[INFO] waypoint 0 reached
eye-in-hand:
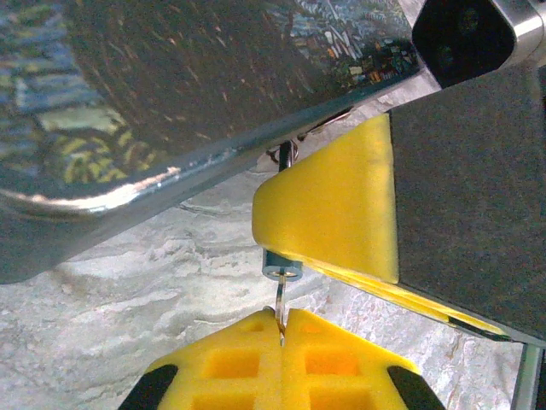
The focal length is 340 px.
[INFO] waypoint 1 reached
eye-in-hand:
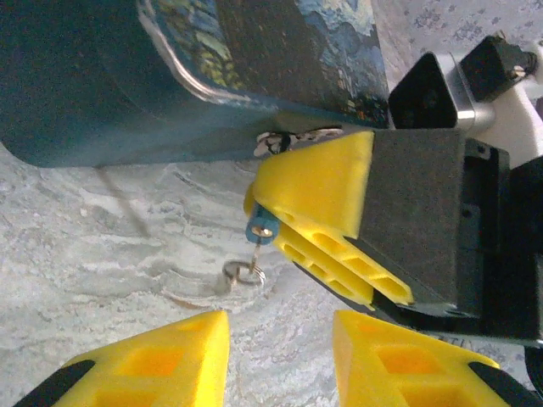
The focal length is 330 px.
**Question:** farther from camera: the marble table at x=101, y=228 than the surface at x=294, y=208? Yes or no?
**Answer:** yes

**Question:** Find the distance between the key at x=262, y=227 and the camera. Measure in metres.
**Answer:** 0.117 m

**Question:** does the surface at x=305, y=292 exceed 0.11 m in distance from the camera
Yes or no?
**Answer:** yes

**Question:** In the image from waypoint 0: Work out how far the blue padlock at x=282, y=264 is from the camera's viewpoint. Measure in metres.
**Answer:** 0.088 m

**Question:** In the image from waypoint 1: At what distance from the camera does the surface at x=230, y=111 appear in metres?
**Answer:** 0.078 m

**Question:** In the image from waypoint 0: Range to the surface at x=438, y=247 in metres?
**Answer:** 0.057 m

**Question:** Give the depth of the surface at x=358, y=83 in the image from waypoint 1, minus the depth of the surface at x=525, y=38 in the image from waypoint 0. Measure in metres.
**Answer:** 0.038 m

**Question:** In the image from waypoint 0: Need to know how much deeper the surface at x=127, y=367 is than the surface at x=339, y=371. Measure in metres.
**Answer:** 0.029 m

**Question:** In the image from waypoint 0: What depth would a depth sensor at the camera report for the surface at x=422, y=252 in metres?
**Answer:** 0.057 m

